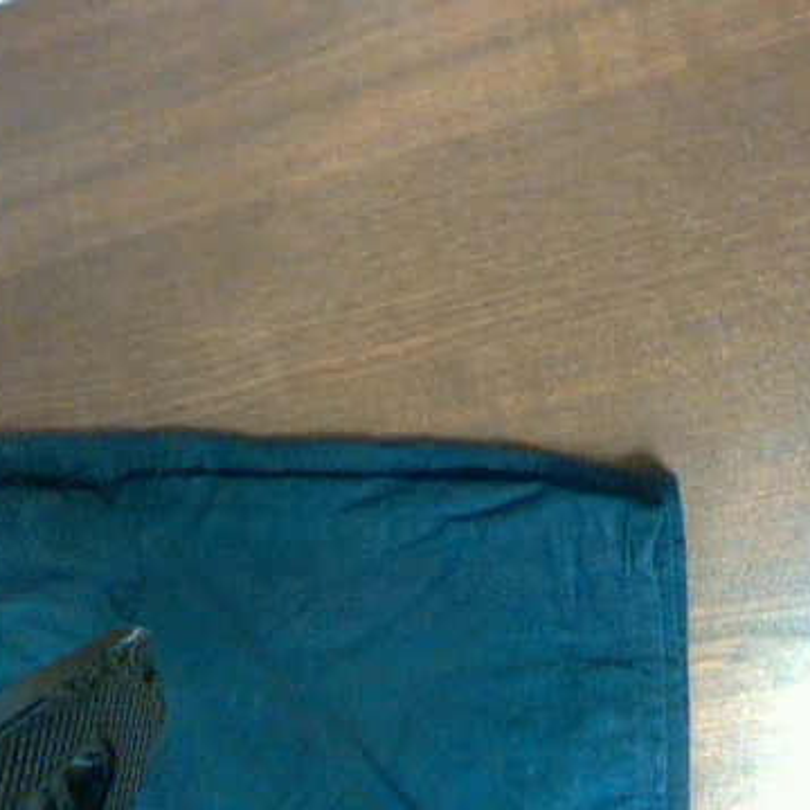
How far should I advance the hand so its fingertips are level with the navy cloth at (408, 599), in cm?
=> about 21.1 cm
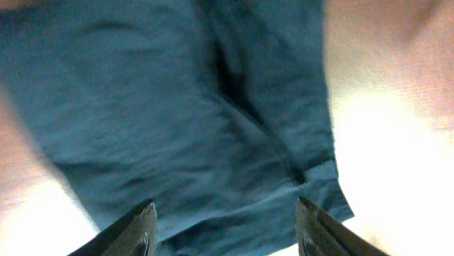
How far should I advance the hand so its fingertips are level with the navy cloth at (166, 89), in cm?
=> about 11.7 cm
